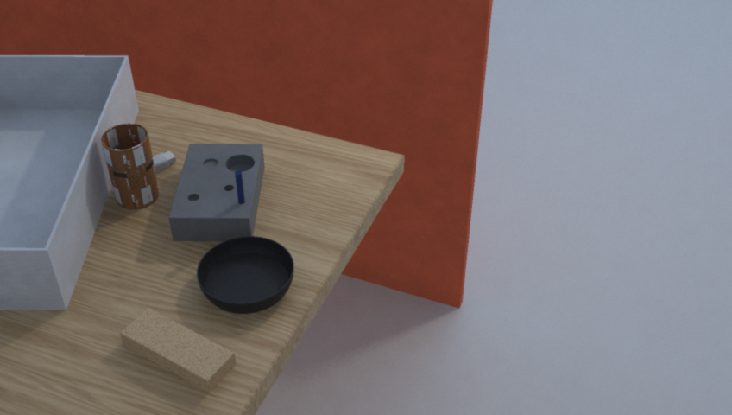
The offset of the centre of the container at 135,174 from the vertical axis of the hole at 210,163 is 0.092 metres.
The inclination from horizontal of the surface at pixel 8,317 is 0°.
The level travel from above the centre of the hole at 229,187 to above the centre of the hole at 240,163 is 0.048 metres.
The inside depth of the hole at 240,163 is 0.014 metres.
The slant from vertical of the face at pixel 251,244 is 14°.
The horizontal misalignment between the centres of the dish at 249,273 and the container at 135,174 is 0.209 metres.
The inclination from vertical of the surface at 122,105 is 0°.
